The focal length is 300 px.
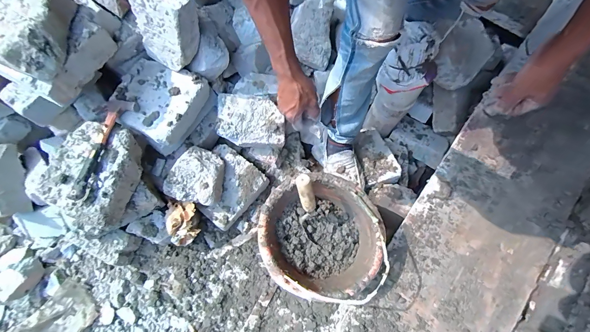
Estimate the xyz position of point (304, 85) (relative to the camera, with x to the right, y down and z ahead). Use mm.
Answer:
(15, -138, 504)

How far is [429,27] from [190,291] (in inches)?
36.98

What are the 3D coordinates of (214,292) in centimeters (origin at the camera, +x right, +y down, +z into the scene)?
(-22.4, 35.5, 82.6)

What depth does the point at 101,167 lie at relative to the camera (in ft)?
2.292

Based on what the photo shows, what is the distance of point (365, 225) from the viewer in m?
0.722

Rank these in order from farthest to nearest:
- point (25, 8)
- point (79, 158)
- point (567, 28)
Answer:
point (79, 158), point (25, 8), point (567, 28)

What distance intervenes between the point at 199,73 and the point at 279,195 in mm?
396

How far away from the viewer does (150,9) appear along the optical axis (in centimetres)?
65.5

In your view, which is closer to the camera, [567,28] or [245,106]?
[567,28]

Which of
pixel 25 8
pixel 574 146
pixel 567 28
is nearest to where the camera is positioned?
pixel 567 28

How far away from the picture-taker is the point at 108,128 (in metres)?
0.726

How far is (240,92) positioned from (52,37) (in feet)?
1.414

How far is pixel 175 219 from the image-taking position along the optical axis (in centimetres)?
75.3

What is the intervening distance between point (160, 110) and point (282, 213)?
0.417 meters

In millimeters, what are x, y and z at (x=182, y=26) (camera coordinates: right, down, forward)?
(-255, -317, 671)

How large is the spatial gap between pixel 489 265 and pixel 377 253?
0.296 metres

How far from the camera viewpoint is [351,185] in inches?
27.64

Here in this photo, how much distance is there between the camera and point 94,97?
75.4 centimetres

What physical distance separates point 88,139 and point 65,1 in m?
0.309

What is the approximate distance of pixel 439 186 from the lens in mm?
790

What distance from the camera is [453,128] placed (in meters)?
0.987

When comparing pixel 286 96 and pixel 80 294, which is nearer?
pixel 286 96

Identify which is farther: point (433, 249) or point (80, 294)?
point (80, 294)
